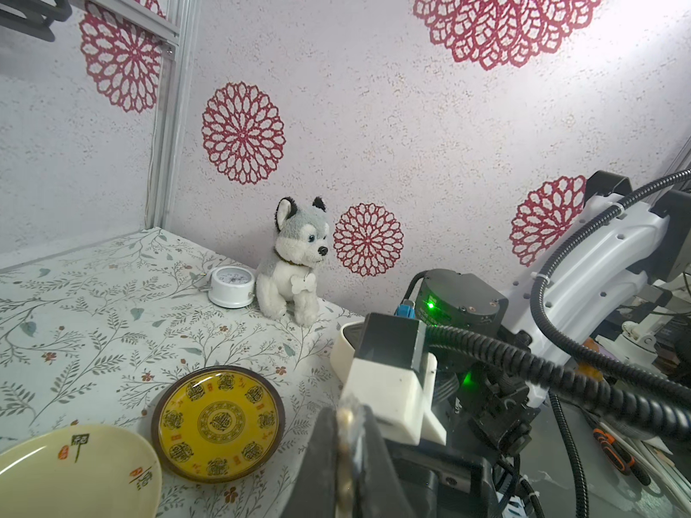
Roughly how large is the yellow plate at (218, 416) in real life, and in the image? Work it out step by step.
Real size ≈ 14.2 cm
Edges: (218, 366), (218, 482)
Apparent size = 482 - 366 = 116 px
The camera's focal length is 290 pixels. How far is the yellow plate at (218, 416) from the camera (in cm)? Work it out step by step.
Distance = focal length · real size / apparent size = 290 · 14.2 / 116 = 35.5 cm
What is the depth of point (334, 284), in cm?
75.2
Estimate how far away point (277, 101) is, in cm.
64.9
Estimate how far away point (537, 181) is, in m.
0.608
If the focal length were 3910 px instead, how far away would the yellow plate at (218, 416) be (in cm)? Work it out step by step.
Distance = focal length · real size / apparent size = 3910 · 14.2 / 116 = 478.6 cm
